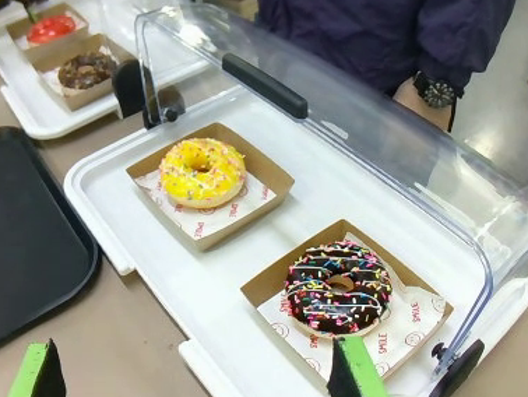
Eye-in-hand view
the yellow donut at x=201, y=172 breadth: 8.6 cm
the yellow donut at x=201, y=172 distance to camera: 53.1 cm
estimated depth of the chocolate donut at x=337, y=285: 41.1 cm
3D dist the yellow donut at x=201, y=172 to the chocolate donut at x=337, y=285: 19.6 cm
